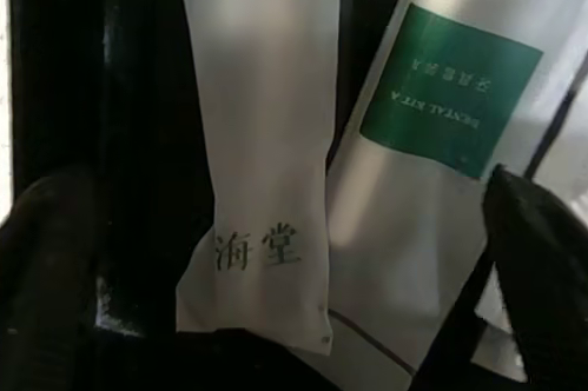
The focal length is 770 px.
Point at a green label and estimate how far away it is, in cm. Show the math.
Position in the image: (454, 94)
Edge pixels: (423, 157), (475, 29)
Size in the image = √((475 - 423)² + (157 - 29)²) = 138 px
Physical size ≈ 2.7 cm
Depth = focal length × physical size / size in the image = 770 × 2.7 / 138 = 15.1 cm
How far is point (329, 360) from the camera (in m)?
0.18
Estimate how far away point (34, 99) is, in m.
0.16
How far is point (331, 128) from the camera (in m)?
0.17
